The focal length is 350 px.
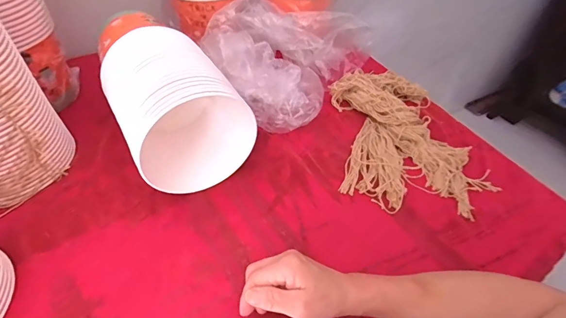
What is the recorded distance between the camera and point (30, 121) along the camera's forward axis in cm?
45.7

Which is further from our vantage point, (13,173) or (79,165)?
(79,165)

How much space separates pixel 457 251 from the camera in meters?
0.46

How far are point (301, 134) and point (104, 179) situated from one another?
0.32m

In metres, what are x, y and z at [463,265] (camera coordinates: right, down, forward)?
(0.233, 0.139, 0.449)

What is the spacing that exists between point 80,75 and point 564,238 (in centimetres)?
85.2

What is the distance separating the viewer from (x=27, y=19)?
1.719ft

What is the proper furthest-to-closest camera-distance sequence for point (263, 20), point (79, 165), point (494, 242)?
point (263, 20)
point (79, 165)
point (494, 242)

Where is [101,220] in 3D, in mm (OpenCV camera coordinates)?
(-251, 85, 478)

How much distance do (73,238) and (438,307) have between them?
450 mm

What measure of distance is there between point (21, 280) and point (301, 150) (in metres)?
0.41

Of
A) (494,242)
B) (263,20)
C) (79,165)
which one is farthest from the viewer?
(263,20)

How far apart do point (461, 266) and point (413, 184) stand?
0.440ft

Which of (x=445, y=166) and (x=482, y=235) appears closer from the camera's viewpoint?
(x=482, y=235)

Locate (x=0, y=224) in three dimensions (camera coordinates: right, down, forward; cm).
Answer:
(-37.8, 8.7, 46.3)

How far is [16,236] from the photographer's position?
453 millimetres

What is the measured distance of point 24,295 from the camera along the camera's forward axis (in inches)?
15.85

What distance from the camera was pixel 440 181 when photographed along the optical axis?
534 mm

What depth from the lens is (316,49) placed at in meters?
0.67

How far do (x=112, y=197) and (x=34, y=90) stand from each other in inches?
7.27

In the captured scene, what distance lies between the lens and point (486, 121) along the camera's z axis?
1866mm

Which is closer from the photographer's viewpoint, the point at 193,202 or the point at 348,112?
the point at 193,202

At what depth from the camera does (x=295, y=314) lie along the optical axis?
34.7cm
